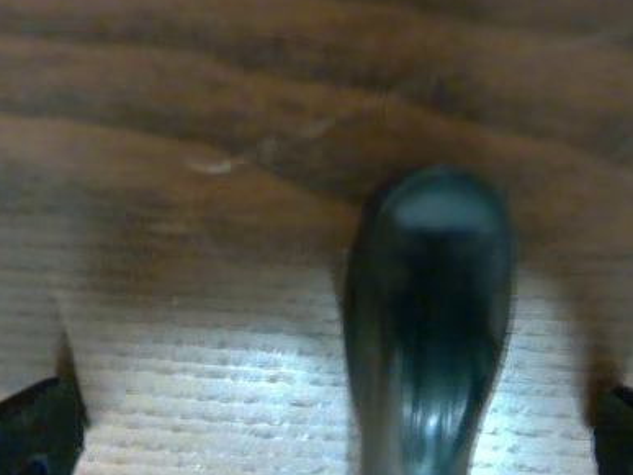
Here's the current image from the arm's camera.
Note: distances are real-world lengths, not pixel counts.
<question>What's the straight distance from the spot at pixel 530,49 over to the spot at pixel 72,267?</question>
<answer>7.8cm</answer>
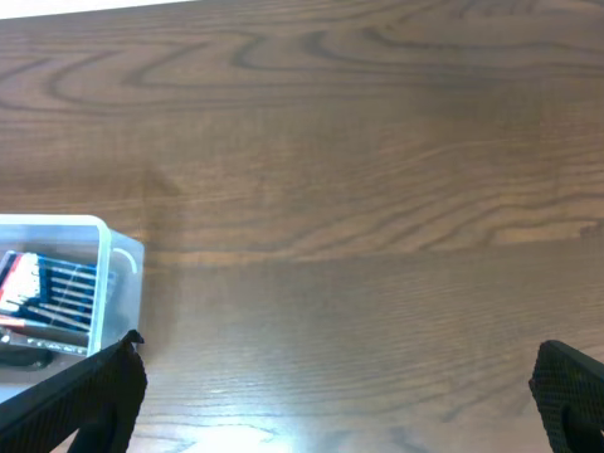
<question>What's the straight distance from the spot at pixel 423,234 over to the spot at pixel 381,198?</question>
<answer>6.3cm</answer>
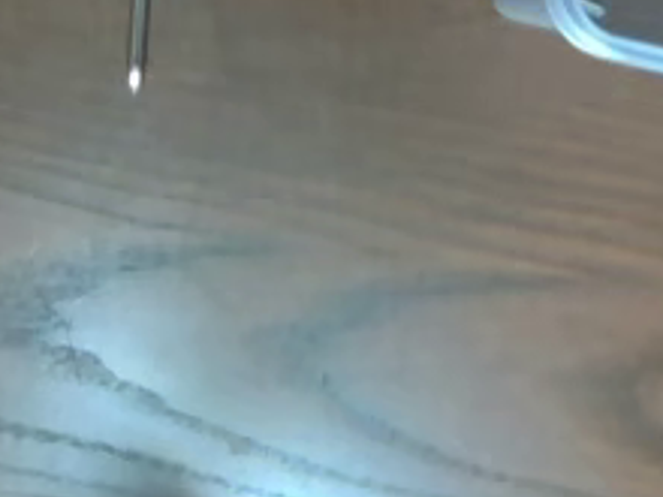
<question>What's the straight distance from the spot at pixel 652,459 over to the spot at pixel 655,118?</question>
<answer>11.8cm</answer>
